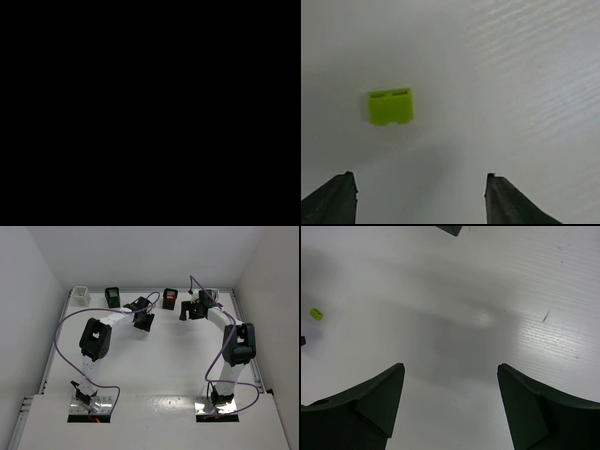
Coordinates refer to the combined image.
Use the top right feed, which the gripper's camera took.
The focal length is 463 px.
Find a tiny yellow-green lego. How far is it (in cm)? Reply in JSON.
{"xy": [390, 106], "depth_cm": 16.5}
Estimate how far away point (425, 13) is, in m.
0.159
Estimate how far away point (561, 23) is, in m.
0.167
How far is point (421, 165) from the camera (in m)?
0.182
